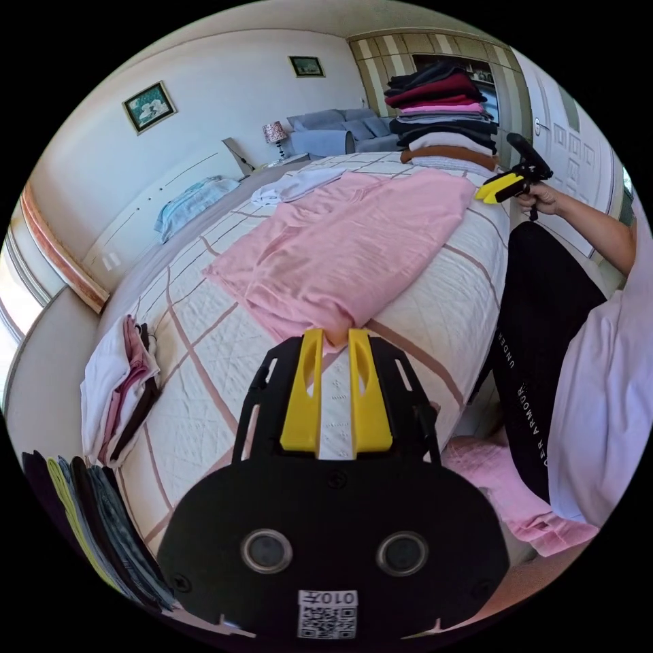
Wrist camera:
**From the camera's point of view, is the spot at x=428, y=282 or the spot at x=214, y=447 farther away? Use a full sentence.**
In terms of distance to the camera, between the spot at x=214, y=447 and the spot at x=428, y=282 the larger belongs to the spot at x=428, y=282.

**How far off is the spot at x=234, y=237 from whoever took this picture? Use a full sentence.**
The spot at x=234, y=237 has a depth from the camera of 458 millimeters.

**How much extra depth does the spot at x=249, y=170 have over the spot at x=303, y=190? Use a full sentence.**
The additional distance from the camera to the spot at x=249, y=170, beyond the spot at x=303, y=190, is 947 millimeters.

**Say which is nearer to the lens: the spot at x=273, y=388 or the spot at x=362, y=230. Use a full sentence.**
Weighing the spot at x=273, y=388 against the spot at x=362, y=230 for camera distance, the nearer is the spot at x=273, y=388.

